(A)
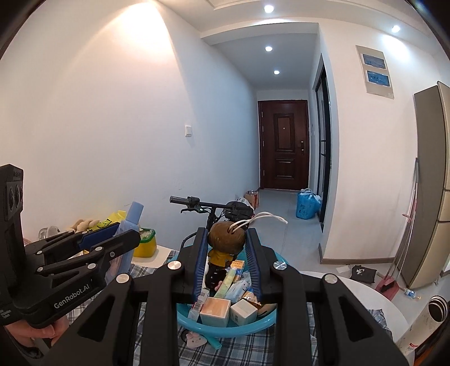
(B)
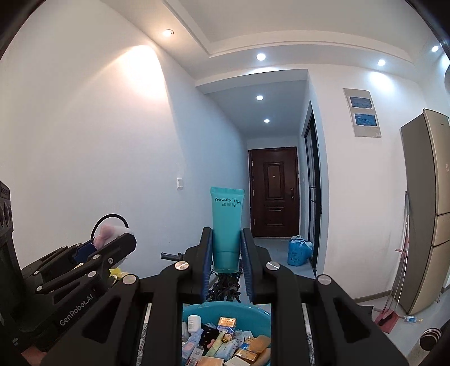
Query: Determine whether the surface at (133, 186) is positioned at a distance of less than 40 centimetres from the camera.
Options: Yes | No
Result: No
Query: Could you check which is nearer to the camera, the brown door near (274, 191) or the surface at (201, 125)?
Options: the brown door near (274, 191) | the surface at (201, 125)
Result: the surface at (201, 125)
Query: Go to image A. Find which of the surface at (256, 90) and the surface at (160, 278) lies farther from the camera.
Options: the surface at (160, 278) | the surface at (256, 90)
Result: the surface at (256, 90)
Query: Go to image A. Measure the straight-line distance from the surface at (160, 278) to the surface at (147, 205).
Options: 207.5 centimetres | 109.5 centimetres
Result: 109.5 centimetres
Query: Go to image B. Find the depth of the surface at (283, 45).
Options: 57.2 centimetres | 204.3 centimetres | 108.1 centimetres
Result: 108.1 centimetres
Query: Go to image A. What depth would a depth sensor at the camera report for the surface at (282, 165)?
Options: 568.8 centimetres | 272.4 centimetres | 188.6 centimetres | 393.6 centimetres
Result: 393.6 centimetres
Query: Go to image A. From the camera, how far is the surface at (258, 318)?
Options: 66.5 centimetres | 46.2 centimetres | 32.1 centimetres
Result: 32.1 centimetres
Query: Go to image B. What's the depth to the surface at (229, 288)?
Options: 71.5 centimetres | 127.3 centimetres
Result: 127.3 centimetres
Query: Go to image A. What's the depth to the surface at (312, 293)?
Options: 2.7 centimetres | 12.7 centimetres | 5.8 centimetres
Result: 5.8 centimetres
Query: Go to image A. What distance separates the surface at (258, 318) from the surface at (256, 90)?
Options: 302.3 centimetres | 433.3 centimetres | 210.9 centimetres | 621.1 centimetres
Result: 433.3 centimetres
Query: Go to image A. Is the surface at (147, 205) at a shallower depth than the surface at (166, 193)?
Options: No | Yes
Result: Yes
